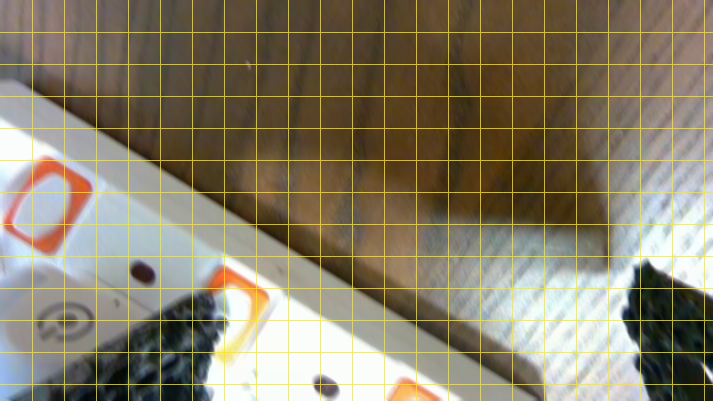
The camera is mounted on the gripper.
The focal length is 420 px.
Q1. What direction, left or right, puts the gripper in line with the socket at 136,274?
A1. Relative to my fingers, the socket at 136,274 is on my left.

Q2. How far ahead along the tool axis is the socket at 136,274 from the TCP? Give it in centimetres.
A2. In the gripper's forward direction, the gap from the tips to the socket at 136,274 measures 1.2 centimetres.

